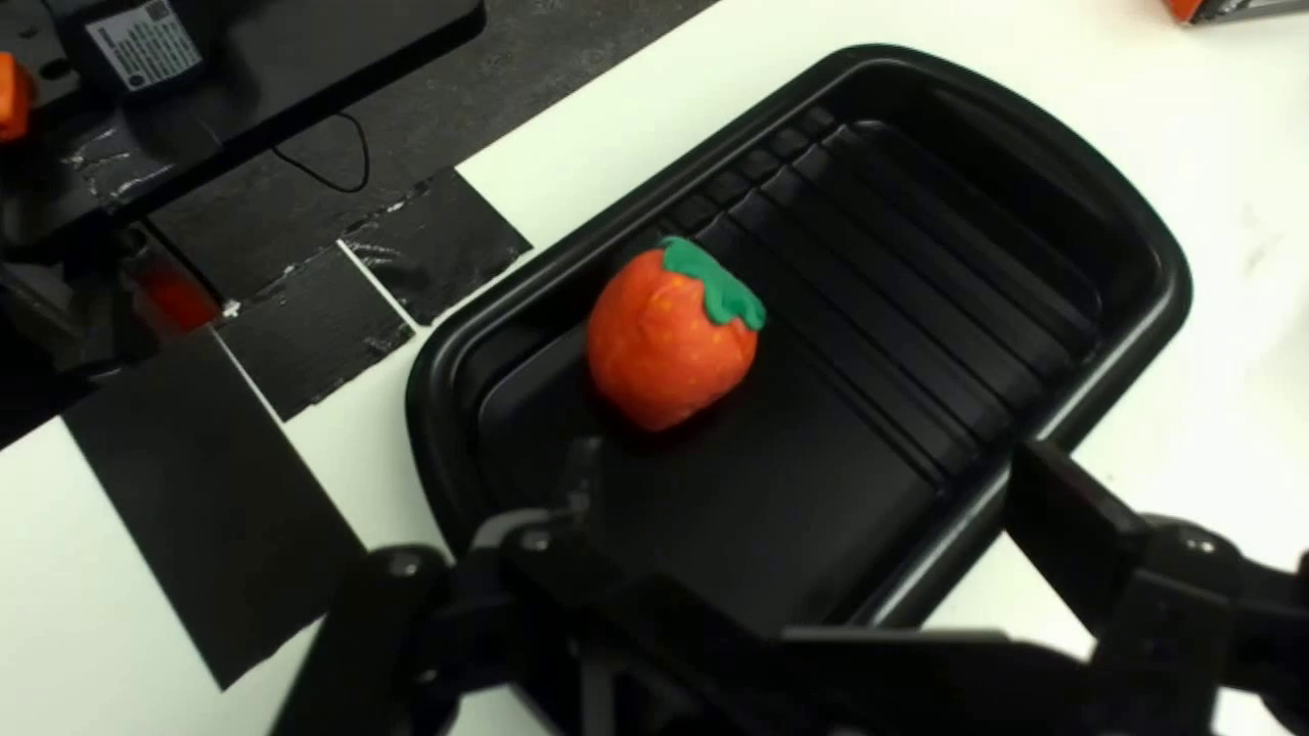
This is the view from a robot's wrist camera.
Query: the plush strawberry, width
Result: roughly 4.8 centimetres
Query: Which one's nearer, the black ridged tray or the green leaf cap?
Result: the green leaf cap
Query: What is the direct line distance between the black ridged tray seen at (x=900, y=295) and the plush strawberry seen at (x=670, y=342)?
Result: roughly 10.5 centimetres
